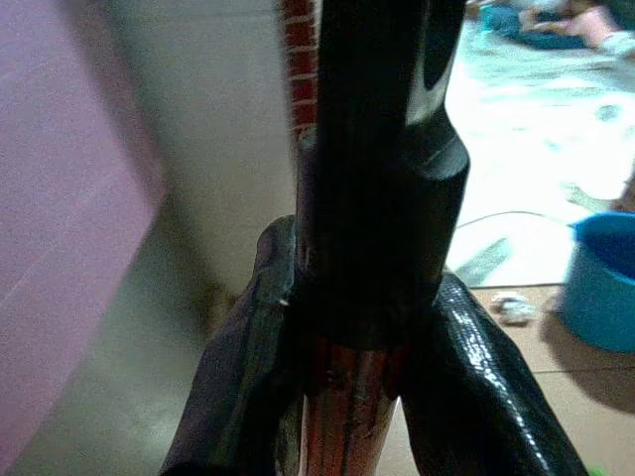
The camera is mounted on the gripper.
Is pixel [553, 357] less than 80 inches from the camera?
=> Yep
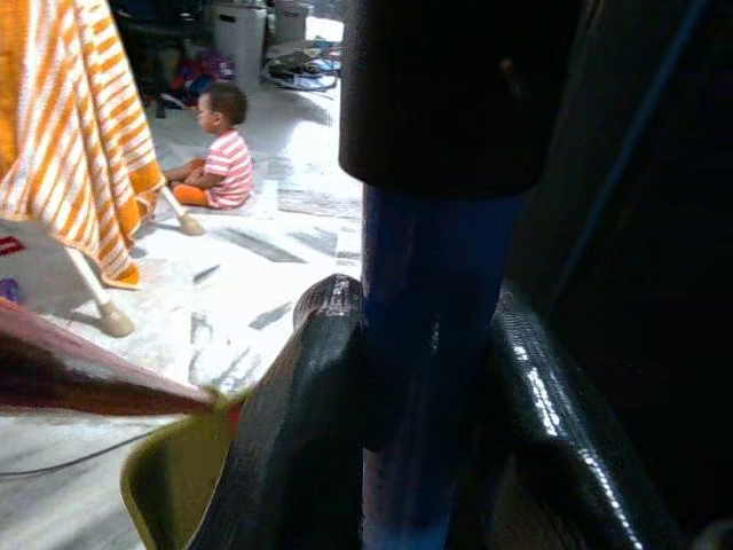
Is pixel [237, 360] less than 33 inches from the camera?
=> Nope
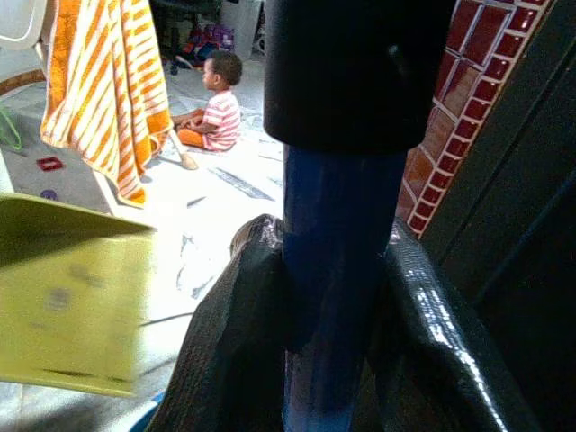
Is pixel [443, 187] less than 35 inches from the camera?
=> Yep
